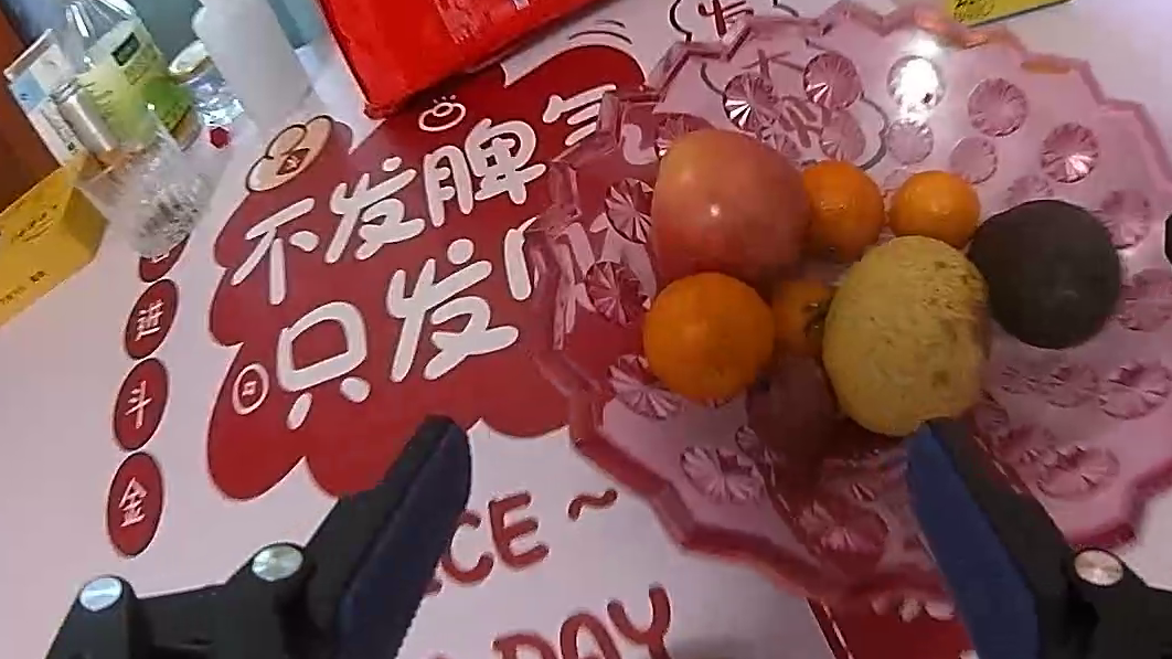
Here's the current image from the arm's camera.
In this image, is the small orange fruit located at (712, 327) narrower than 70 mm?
Yes
